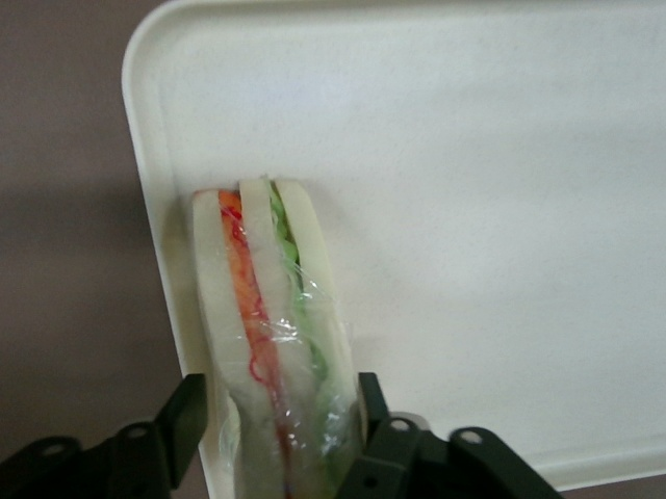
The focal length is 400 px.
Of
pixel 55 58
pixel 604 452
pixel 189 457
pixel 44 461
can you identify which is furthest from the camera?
pixel 604 452

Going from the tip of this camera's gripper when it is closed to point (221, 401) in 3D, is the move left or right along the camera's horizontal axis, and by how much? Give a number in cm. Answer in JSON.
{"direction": "left", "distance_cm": 3.1}

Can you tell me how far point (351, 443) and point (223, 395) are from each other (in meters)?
0.05

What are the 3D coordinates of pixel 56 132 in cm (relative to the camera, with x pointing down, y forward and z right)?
(-5.1, 16.7, -11.7)

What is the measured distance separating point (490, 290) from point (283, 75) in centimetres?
14.6

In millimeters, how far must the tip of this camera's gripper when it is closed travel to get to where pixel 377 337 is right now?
57

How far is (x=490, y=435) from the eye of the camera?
0.351ft

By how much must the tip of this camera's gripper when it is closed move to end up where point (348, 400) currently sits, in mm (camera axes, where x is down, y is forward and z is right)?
(-3, -28, 16)

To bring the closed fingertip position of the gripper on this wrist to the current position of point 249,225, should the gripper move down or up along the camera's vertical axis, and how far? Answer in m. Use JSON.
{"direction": "up", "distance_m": 0.064}

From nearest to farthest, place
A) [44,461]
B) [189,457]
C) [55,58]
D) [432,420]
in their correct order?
[44,461] → [189,457] → [55,58] → [432,420]

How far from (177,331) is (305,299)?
8.4 centimetres

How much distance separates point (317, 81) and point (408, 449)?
14.7 cm

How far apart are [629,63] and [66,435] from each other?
33.1cm

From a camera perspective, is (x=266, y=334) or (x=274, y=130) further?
(x=274, y=130)

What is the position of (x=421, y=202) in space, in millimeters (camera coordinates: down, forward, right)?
(-25, 194, 41)

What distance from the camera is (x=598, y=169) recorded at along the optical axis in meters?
0.20

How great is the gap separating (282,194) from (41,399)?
0.518ft

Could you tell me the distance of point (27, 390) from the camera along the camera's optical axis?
0.20 meters

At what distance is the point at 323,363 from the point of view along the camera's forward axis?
0.14 meters

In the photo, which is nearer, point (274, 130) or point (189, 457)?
point (189, 457)

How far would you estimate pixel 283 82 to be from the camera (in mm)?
173

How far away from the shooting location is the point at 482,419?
0.23 meters

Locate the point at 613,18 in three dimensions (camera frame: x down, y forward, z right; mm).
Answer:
(-109, 185, 128)

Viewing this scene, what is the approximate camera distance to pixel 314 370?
0.14 meters

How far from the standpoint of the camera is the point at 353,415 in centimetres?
13.4

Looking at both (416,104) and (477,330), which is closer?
(416,104)

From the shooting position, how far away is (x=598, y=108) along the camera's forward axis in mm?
195
